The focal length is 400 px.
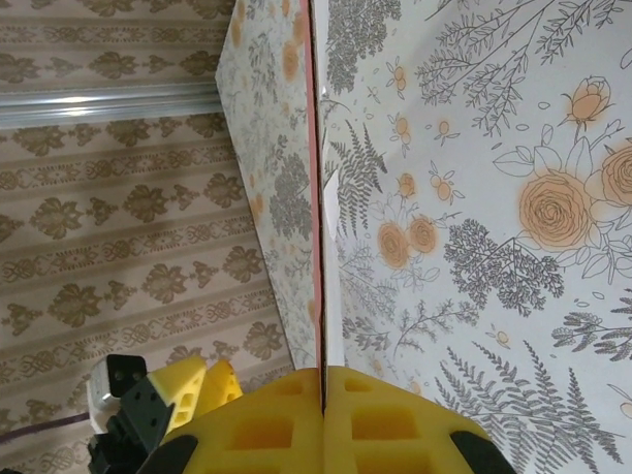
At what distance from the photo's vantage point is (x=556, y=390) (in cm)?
23.0

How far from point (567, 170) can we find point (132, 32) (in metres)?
0.598

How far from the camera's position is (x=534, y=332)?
235 mm

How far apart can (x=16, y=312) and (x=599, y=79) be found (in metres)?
0.727

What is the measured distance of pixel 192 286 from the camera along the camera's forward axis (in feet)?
2.274

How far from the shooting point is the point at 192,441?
63mm

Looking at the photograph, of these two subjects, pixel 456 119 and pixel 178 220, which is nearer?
pixel 456 119

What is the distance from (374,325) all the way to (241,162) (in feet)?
1.270

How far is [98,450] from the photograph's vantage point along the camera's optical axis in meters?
0.289

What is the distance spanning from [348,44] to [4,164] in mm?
590

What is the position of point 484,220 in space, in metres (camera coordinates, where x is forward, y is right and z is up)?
(0.250, 0.105, 0.010)

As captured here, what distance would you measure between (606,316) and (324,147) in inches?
11.21

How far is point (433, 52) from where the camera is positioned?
0.845ft

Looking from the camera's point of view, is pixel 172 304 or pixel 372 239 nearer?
pixel 372 239

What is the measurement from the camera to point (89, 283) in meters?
0.635

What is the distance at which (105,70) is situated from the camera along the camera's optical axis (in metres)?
0.634

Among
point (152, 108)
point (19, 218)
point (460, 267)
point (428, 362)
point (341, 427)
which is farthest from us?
point (152, 108)

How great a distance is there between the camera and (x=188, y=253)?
0.702 metres

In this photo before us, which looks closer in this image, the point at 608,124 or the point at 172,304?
the point at 608,124

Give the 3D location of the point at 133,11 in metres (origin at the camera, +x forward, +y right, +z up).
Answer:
(0.535, -0.244, 0.302)

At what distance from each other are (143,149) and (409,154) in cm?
56.3

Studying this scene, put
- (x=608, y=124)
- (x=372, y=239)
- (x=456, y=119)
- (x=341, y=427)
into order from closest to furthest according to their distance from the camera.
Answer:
(x=341, y=427)
(x=608, y=124)
(x=456, y=119)
(x=372, y=239)

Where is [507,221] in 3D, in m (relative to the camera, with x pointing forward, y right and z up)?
(0.235, 0.112, 0.009)
